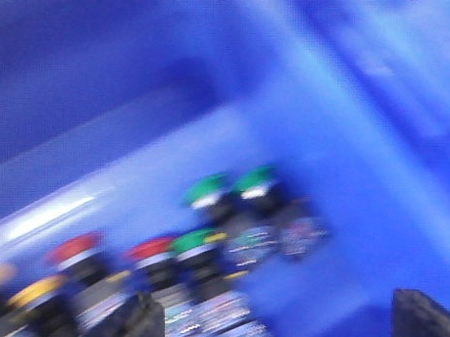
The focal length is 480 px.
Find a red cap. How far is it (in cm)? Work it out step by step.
Pixel: (152, 247)
Endpoints: (128, 255), (172, 240)
Apparent span = √((172 − 128)² + (255 − 240)²) = 46 px
Real span ≈ 3.3 cm
Distance = focal length × real span / apparent span = 480 × 3.3 / 46 = 34.4 cm
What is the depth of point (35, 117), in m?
0.371
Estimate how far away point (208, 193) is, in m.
0.371
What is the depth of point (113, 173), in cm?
40.1
